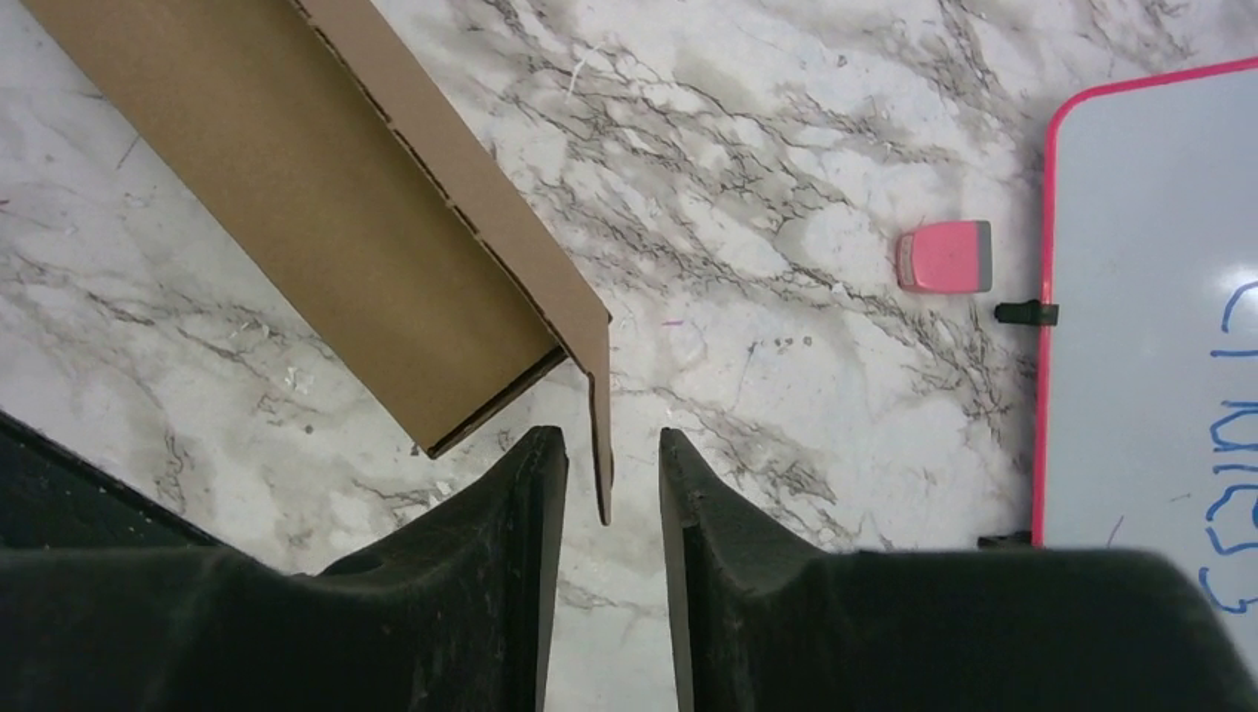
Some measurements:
Operator: If you stood where the camera is, facing the same way, which way, left or right, would you turn your head to look straight at the pink eraser?
Robot: right
Operator: If a curtain were drawn across the photo starting from the right edge, would the pink eraser be hidden before the centre is?
Robot: yes
